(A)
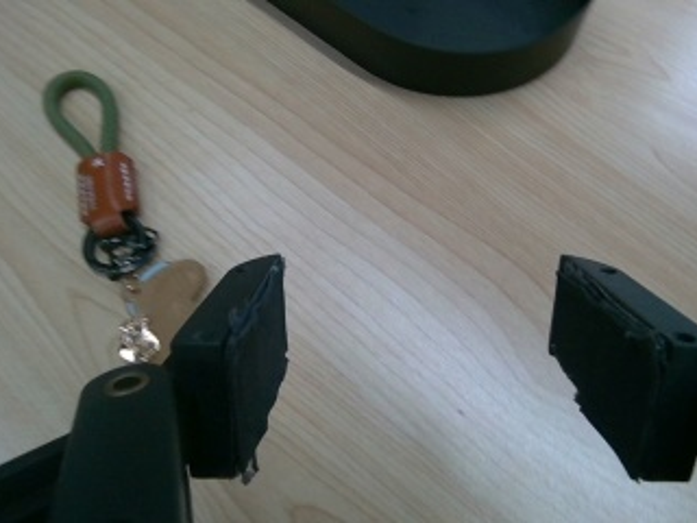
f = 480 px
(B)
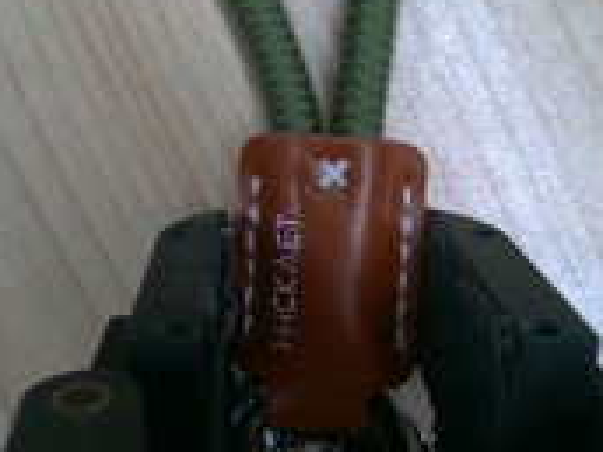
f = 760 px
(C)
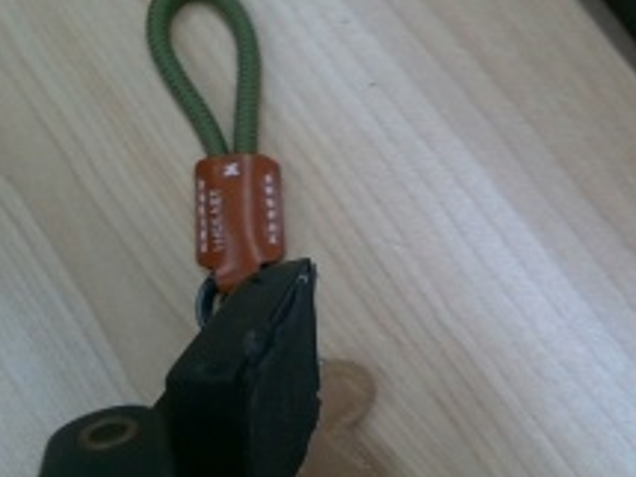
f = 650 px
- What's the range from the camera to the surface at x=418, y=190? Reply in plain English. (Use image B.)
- I'd estimate 0.087 m.
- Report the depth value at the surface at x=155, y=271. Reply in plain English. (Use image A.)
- Depth: 0.210 m.
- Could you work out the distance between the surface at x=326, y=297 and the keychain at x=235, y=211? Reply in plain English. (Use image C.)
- I get 0.037 m.
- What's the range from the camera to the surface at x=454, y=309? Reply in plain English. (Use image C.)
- The surface at x=454, y=309 sits about 0.190 m away.
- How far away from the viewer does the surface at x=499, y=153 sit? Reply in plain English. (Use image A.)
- Its depth is about 0.228 m.
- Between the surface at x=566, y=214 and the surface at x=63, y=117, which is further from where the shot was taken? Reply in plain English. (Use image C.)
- The surface at x=63, y=117, by depth.
